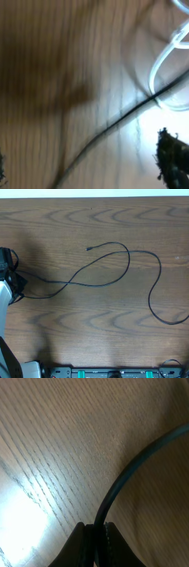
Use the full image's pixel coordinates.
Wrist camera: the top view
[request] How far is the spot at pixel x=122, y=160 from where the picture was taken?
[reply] 0.156 m.
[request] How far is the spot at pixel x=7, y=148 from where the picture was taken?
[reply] 0.131 m.
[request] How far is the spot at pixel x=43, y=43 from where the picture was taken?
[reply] 0.119 m.
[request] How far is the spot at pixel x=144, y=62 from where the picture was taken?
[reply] 0.139 m.
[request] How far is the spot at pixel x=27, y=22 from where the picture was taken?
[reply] 0.114 m.
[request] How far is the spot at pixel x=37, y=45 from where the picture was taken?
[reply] 0.119 m.
